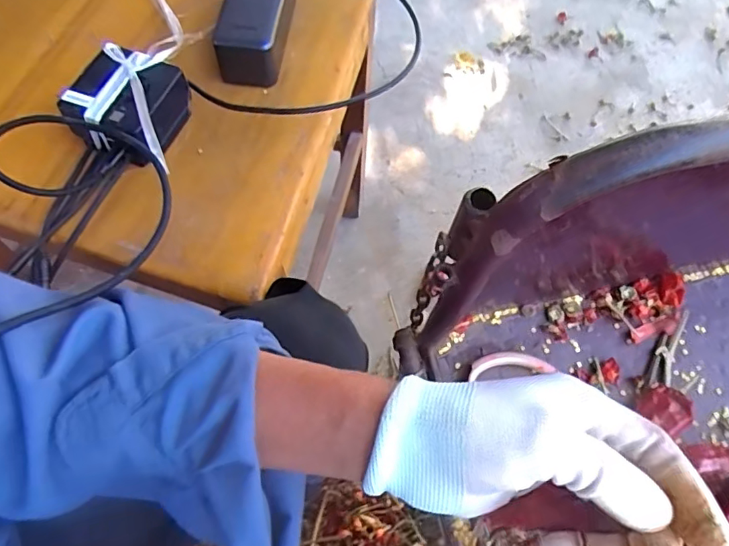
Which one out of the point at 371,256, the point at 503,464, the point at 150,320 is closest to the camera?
the point at 503,464

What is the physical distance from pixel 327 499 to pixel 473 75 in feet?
2.78

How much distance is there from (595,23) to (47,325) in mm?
1246

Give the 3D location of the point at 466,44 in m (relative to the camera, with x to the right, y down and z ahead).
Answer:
(0.214, -0.483, 1.088)

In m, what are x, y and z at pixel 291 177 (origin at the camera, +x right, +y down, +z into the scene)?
(-0.063, -0.083, 0.448)

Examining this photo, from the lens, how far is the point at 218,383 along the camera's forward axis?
27.9 centimetres

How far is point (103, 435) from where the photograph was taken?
0.29 meters

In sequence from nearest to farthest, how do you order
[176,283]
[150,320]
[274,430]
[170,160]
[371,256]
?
[274,430] → [150,320] → [176,283] → [170,160] → [371,256]

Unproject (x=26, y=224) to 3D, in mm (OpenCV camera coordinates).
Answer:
(-282, -41, 435)

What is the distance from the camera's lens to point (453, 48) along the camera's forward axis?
1.08 m

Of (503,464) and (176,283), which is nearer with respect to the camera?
(503,464)

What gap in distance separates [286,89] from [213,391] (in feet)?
1.07

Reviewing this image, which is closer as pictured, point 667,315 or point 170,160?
point 667,315

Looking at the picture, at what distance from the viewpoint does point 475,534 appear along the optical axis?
350 mm

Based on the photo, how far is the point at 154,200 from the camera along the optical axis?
44.6 centimetres

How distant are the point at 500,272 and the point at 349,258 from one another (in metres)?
0.52

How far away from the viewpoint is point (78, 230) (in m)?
0.42

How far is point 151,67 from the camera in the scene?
17.17 inches

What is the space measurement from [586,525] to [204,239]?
0.32 meters

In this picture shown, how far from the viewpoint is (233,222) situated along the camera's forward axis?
42.9cm

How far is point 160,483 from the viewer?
0.31 meters

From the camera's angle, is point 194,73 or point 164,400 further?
point 194,73

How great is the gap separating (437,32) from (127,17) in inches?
29.60
